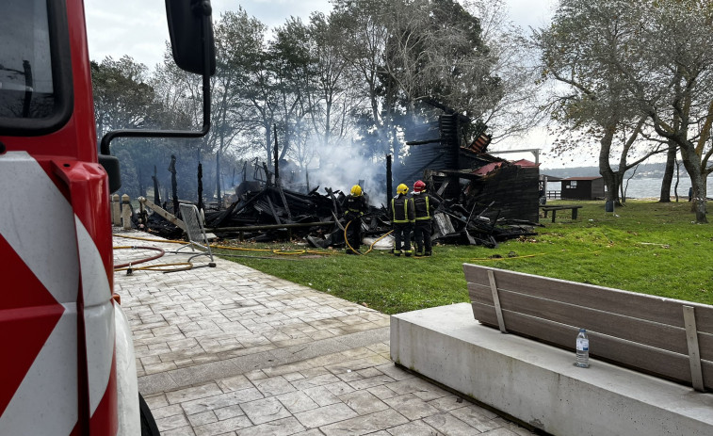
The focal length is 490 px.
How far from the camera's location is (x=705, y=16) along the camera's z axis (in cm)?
2036

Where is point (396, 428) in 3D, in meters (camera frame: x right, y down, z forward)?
(0.25, 1.35, 3.14)

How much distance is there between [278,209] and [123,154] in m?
23.0

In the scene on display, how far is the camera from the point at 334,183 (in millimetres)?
35125

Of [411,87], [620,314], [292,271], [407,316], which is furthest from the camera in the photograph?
[411,87]

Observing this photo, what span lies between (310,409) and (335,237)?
10653 millimetres

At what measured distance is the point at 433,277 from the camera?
9.14m

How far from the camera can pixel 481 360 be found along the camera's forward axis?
3.43 metres

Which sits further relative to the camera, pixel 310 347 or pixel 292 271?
pixel 292 271

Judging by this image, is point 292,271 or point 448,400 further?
point 292,271

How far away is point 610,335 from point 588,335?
0.51ft

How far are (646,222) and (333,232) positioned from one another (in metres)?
14.2

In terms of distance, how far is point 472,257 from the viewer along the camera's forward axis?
39.2ft

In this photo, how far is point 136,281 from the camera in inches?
332

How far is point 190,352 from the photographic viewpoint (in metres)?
4.71

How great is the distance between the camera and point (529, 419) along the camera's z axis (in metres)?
3.11

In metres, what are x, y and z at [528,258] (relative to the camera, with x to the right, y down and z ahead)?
(4.17, 0.98, 11.84)

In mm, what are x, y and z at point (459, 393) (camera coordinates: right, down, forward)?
(764, 1304, 3646)

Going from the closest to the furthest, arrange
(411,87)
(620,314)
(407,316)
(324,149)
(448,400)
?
(620,314), (448,400), (407,316), (411,87), (324,149)

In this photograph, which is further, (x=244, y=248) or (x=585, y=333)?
(x=244, y=248)

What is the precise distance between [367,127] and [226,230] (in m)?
23.9

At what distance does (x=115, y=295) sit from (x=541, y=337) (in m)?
2.76

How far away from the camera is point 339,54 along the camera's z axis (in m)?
33.8
